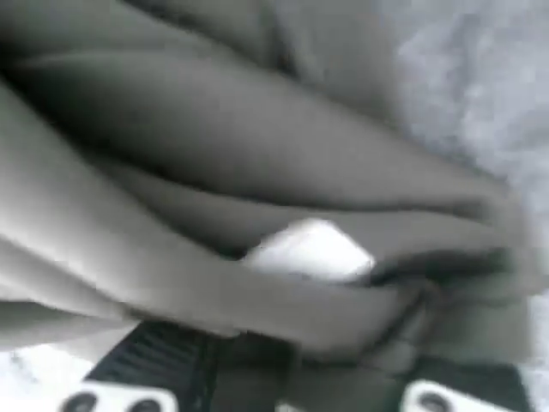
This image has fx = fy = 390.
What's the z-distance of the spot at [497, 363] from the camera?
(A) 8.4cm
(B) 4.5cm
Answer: (A)
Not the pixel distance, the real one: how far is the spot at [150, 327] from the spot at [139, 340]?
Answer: 0.5cm
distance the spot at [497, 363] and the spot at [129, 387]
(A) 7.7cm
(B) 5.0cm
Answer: (A)
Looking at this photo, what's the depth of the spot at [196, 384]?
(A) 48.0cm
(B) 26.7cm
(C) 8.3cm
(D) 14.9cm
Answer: (C)
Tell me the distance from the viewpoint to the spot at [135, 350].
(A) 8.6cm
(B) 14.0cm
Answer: (A)
